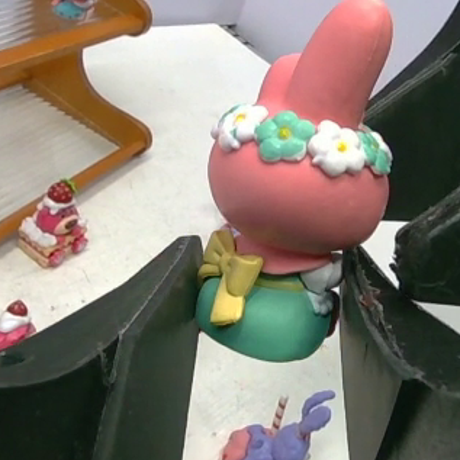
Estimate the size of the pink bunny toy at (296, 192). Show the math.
Real size ≈ 6.8 cm
Edge pixels: (282, 360), (310, 41)
Size in pixels = √((310 - 282)² + (360 - 41)²) = 320 px
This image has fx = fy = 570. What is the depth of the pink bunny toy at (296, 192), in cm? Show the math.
Depth = focal length · real size / size in pixels = 570 · 6.8 / 320 = 12.1 cm
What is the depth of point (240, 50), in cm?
102.7
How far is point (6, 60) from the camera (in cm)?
43.8
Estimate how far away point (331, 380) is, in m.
0.526
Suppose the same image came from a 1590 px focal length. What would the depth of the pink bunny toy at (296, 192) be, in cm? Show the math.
Depth = focal length · real size / size in pixels = 1590 · 6.8 / 320 = 33.8 cm
